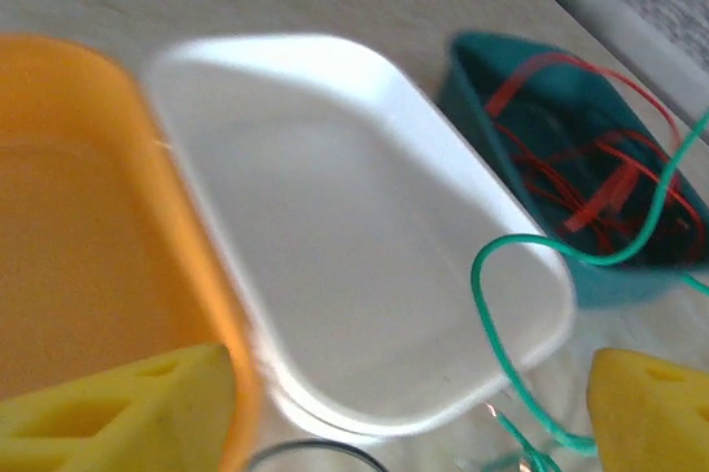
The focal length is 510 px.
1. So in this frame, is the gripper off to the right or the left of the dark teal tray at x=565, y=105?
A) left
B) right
A
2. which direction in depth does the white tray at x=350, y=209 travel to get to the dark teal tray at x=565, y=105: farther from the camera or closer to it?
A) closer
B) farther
B
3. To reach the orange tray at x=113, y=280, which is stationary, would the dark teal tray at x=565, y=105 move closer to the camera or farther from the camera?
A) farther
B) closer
B
